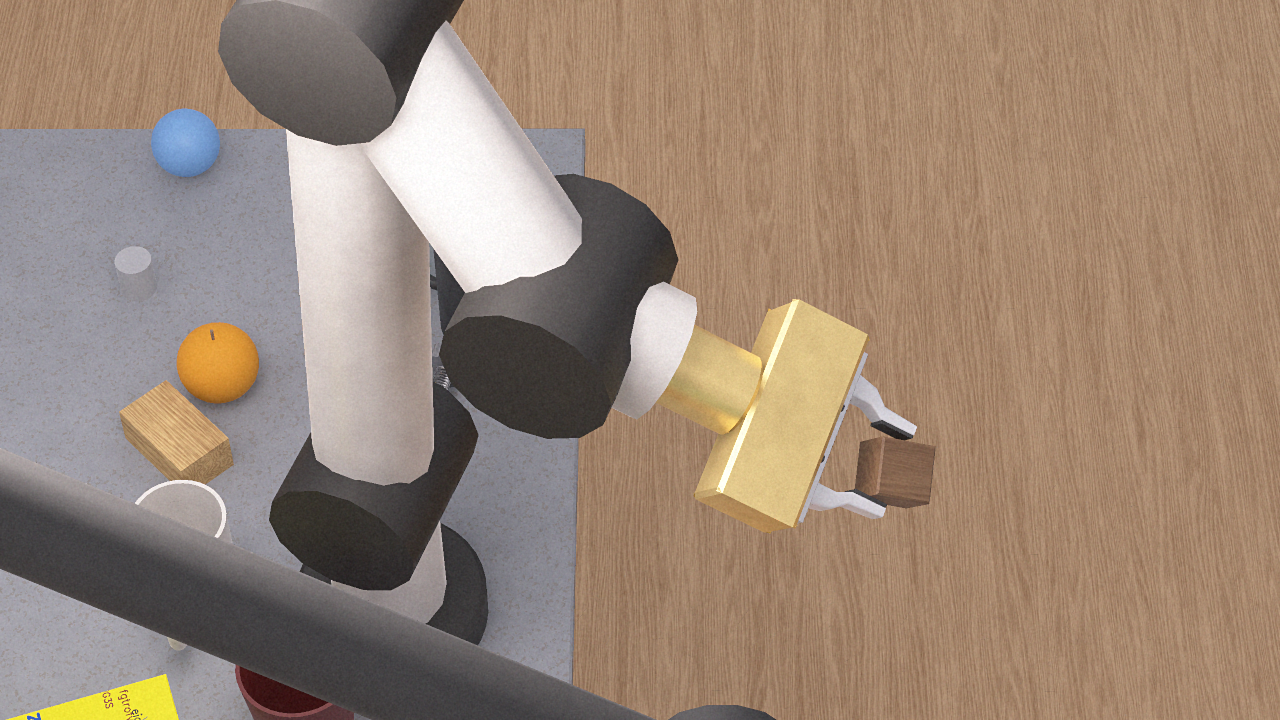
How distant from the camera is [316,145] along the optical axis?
160.2 cm

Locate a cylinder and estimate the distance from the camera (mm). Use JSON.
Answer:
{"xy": [135, 273], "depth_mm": 2222}

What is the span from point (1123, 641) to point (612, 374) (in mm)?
1513

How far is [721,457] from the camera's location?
1668 mm

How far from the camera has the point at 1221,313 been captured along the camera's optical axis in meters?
3.27

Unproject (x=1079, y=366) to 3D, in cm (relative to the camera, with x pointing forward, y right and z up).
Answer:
(322.3, 50.8, -0.8)

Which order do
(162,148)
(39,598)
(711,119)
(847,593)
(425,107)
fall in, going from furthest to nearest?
1. (711,119)
2. (847,593)
3. (162,148)
4. (39,598)
5. (425,107)

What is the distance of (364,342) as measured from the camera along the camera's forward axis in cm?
173.9

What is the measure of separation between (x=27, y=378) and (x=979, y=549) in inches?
48.48

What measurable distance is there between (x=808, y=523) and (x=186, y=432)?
110.8 centimetres

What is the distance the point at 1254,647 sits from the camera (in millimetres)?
2980

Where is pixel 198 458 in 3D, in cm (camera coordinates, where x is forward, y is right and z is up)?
(210.6, -33.4, -7.4)

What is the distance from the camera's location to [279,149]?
2.35 metres

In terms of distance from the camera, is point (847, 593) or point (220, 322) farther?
point (847, 593)

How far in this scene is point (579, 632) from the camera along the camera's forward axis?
3.00 metres

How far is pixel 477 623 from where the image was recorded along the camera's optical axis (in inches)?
79.37

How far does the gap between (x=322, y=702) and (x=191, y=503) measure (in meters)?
0.17

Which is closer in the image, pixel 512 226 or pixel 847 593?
pixel 512 226
